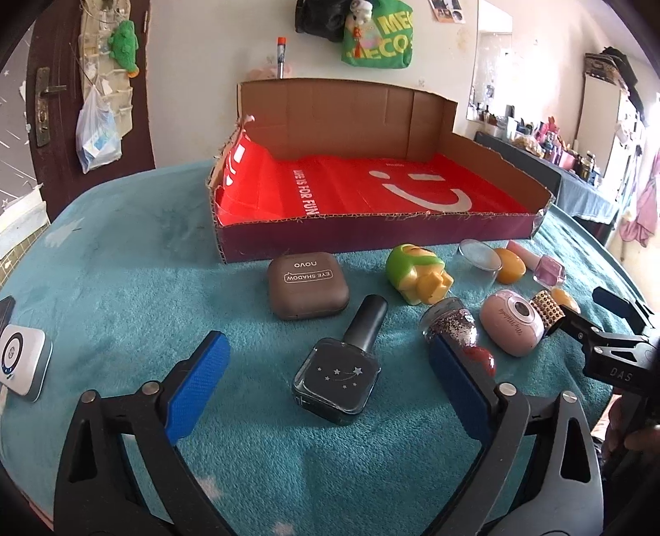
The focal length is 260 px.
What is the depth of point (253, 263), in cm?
18.8
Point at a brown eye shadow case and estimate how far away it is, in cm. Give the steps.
Pixel: (307, 291)
Edges: (268, 289), (346, 282)
Size in pixels = √((346 - 268)² + (289 - 282)²) = 78 px
Actual size ≈ 4.7 cm
Depth = focal length × actual size / size in pixels = 260 × 4.7 / 78 = 15.7 cm
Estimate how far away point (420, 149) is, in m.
0.415
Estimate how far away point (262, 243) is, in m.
0.175
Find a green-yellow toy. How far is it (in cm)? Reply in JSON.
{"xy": [417, 274], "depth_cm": 15.0}
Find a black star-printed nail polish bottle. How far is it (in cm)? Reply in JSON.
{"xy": [340, 371], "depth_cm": 10.6}
